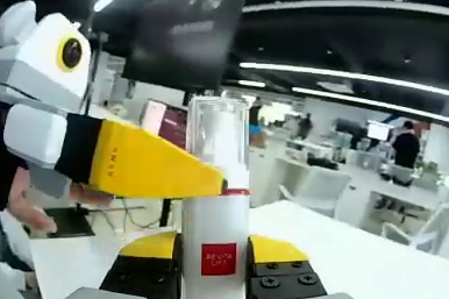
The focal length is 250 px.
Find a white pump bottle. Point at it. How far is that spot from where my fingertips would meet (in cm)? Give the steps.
Where the fingertips would meet: at (234, 222), depth ~ 12.8 cm
White pump bottle: at (215, 268), depth ~ 9.4 cm
Forward = object depth - fingertip depth = 9.4 - 12.8 = -3.4 cm
Right of the fingertips ~ -1.1 cm
Down from the fingertips ~ 0.9 cm
Total distance = sqrt(forward**2 + right**2 + down**2) = sqrt((-3.4)**2 + (-1.1)**2 + 0.9**2) = 3.7 cm
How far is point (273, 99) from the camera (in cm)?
588.8
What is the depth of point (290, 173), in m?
2.650
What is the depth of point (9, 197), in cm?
12.1
